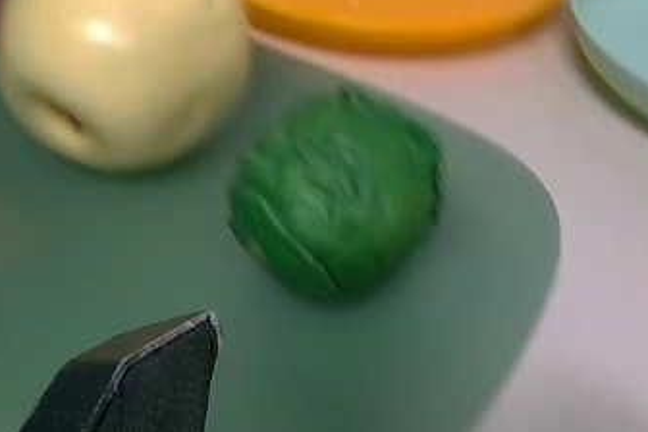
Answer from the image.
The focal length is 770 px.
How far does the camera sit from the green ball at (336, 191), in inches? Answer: 7.6 in or so.
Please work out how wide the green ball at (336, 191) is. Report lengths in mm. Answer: Probably around 48 mm.
